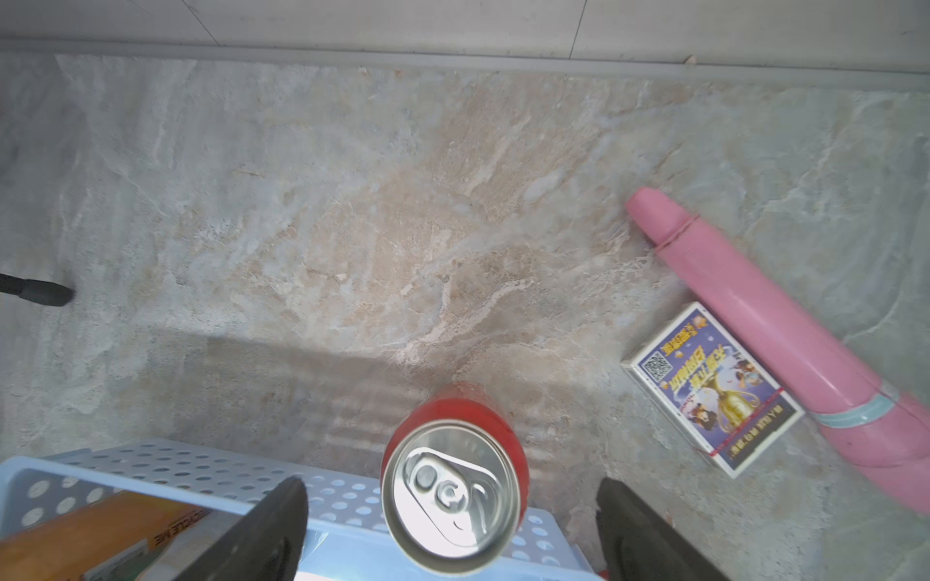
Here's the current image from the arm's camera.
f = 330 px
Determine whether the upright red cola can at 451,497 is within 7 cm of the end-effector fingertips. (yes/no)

yes

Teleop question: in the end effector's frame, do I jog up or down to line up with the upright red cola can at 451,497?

down

